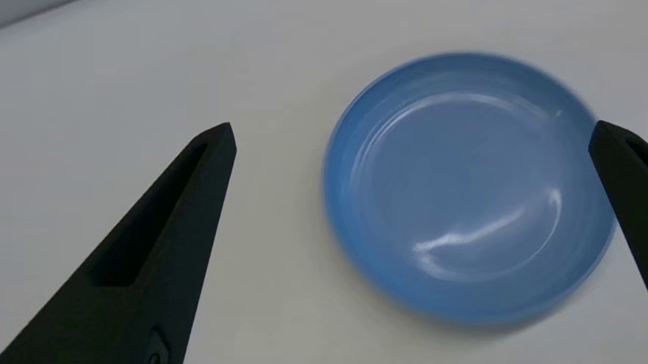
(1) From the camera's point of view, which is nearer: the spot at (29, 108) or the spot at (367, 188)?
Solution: Between the spot at (29, 108) and the spot at (367, 188), the lens is nearest to the spot at (367, 188).
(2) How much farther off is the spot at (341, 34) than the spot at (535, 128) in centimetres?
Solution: The difference in camera distance, the spot at (341, 34) minus the spot at (535, 128), is 8.4cm.
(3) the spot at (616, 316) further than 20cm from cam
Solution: Yes.
